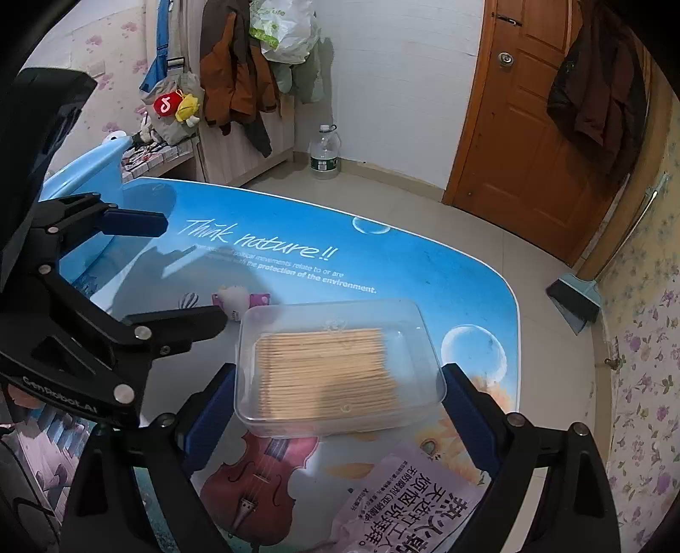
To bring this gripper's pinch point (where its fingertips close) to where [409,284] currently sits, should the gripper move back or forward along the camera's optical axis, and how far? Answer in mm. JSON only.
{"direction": "forward", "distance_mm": 55}

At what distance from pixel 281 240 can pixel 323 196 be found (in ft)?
3.89

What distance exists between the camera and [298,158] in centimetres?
156.6

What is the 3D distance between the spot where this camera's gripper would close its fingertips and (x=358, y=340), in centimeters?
1.4

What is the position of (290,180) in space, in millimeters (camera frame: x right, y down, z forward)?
(-293, -659, 1421)

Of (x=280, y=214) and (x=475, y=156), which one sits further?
(x=475, y=156)

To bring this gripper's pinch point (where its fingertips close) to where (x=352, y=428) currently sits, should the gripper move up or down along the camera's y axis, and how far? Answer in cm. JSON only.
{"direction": "down", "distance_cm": 2.6}

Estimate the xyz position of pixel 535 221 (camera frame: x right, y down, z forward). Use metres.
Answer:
(1.056, -0.379, 1.084)

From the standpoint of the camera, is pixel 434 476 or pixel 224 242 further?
pixel 224 242

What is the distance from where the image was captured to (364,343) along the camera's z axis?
0.13 m

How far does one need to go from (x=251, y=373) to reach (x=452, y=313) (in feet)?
0.44

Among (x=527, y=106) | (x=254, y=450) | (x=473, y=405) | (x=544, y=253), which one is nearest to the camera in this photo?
(x=473, y=405)

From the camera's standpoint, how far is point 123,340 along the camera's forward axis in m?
0.07

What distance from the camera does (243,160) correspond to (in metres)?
1.18

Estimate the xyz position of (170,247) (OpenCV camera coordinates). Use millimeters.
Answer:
(-156, -41, 199)

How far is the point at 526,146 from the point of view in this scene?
0.86 metres

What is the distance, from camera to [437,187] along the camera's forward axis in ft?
4.25

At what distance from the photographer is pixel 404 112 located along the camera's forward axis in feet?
3.55

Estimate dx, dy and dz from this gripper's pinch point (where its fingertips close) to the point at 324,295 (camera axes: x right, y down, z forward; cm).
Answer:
(-1.2, -3.4, 4.4)

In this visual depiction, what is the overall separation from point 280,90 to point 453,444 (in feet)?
4.35

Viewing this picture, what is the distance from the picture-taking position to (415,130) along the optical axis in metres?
1.13

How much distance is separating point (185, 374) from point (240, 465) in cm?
6.2

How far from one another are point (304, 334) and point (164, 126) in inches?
43.94

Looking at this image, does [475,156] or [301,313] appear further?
[475,156]

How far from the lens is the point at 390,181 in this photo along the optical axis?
4.599ft

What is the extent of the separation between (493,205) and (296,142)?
1278 mm

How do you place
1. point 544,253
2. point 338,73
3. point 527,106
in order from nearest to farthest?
point 527,106, point 338,73, point 544,253
